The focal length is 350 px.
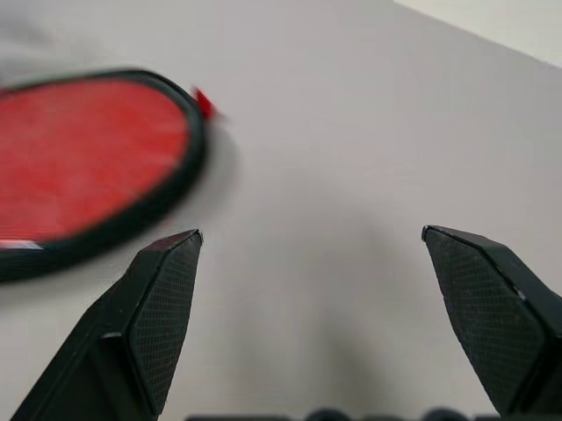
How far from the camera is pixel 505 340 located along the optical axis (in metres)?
0.068

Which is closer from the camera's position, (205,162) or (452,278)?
(452,278)

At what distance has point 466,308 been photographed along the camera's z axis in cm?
8.1

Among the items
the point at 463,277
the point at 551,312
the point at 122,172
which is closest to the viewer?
the point at 551,312

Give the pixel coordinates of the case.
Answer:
[79,149]

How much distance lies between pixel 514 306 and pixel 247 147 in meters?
0.206

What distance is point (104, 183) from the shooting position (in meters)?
0.209

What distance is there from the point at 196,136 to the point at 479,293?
202 mm

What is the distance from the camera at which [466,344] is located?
0.081m

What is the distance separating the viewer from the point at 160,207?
20.7 cm

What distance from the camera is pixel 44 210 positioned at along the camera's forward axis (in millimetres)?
194

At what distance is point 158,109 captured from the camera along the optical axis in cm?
25.2

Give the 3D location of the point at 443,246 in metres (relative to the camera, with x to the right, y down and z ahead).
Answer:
(0.045, 0.010, 0.094)

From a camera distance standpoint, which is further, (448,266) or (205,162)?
(205,162)

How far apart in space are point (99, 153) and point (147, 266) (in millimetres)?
183

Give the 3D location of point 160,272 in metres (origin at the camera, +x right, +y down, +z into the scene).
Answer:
(-0.024, 0.013, 0.072)

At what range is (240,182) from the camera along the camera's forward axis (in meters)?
0.228
